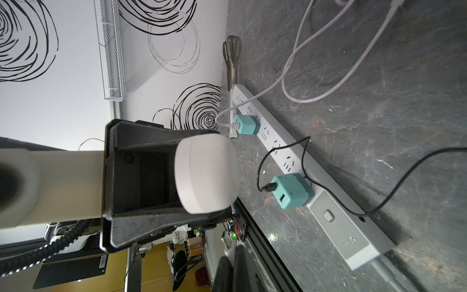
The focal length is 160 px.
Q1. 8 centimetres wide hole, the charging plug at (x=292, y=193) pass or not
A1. Yes.

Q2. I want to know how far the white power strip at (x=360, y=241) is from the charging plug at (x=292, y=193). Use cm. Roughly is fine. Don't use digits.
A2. Nine centimetres.

